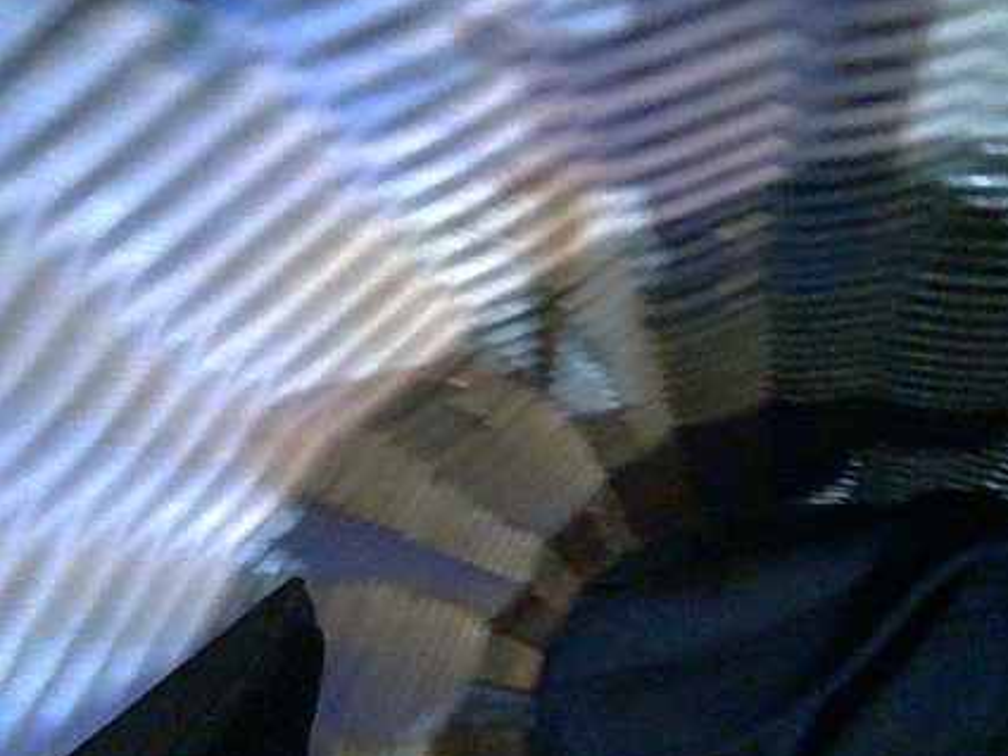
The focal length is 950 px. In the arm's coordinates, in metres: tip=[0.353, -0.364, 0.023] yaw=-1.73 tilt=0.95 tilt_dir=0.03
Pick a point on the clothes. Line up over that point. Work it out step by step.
Clothes: pixel (871, 726)
Where the gripper would land: (797, 721)
Offset right in the image ≈ 0.023 m
Offset up in the image ≈ -0.001 m
Image right, in the arm's axes = (cos(yaw), sin(yaw)) = (cos(-1.73), sin(-1.73)) = (-0.159, -0.987)
Image up, in the arm's axes = (-sin(yaw), cos(yaw)) = (0.987, -0.159)
Move = offset right × image right + offset up × image up = 0.023 × (-0.159, -0.987) + (-0.001) × (0.987, -0.159) = (-0.005, -0.023) m
Goal = tip + move = (0.353, -0.364) + (-0.005, -0.023) = (0.348, -0.387) m
Distance to move = √((-0.005)² + (-0.023)²) = 0.024 m
Already lined up (within 0.02 m)? 0.024 ≥ 0.02, so no
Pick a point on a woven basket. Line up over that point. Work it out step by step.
Woven basket: pixel (203, 227)
Where the gripper would land: (797, 721)
Offset right in the image ≈ -0.070 m
Offset up in the image ≈ 0.055 m
Image right, in the arm's axes = (cos(yaw), sin(yaw)) = (cos(-1.73), sin(-1.73)) = (-0.159, -0.987)
Image up, in the arm's axes = (-sin(yaw), cos(yaw)) = (0.987, -0.159)
Move = offset right × image right + offset up × image up = -0.070 × (-0.159, -0.987) + 0.055 × (0.987, -0.159) = (0.065, 0.060) m
Goal = tip + move = (0.353, -0.364) + (0.065, 0.060) = (0.418, -0.304) m
Distance to move = √(0.065² + 0.060²) = 0.088 m
Already lined up (within 0.02 m)? 0.088 ≥ 0.02, so no
